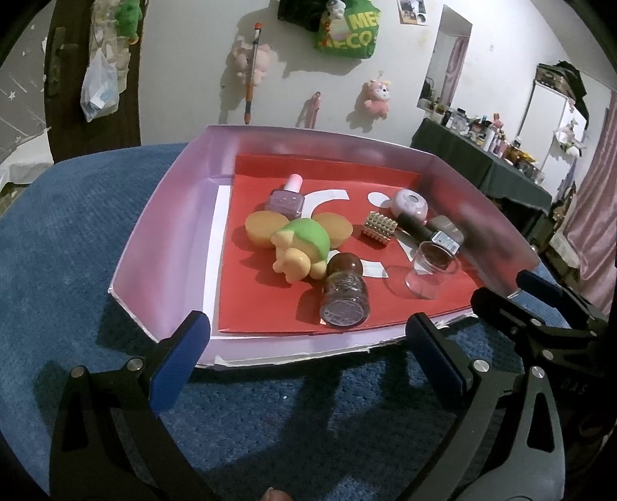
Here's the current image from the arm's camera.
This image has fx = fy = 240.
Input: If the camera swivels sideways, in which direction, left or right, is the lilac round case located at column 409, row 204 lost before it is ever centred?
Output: left
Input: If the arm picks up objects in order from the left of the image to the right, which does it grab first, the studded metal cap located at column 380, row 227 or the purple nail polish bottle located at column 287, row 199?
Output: the purple nail polish bottle
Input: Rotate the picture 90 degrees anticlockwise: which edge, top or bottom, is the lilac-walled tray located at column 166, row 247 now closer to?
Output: bottom
